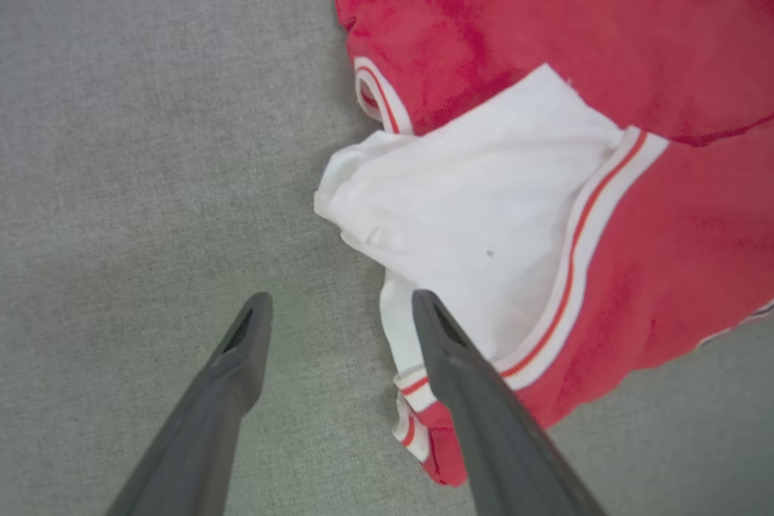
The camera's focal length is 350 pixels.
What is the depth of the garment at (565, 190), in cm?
17.6
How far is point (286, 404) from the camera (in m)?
0.178
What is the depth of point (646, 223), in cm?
17.4
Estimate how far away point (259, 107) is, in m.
0.197
